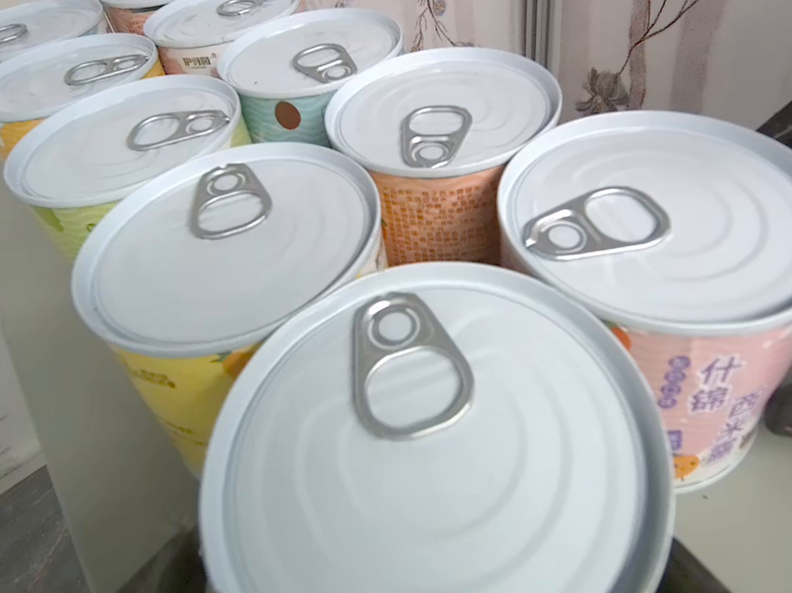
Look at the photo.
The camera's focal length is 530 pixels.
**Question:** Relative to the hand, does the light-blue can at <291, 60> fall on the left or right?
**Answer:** Left.

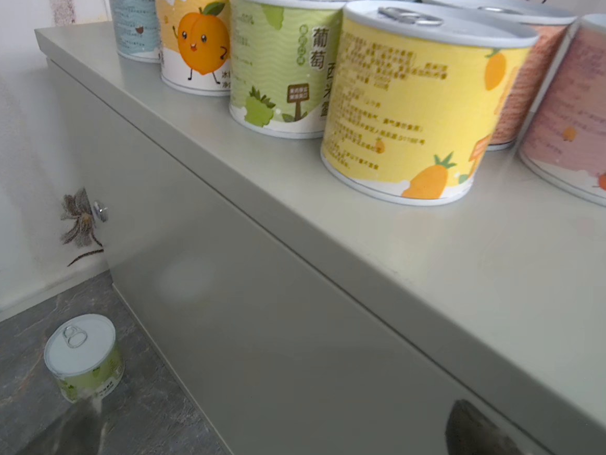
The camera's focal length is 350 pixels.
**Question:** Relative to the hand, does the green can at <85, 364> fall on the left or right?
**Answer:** Left.

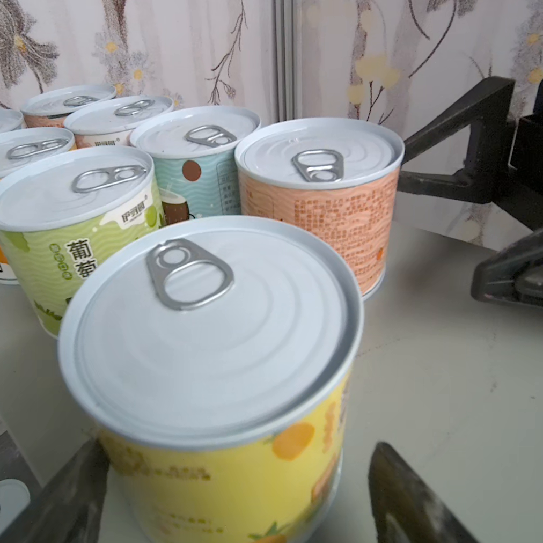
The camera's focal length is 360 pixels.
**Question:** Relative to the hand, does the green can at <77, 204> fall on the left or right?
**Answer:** Left.

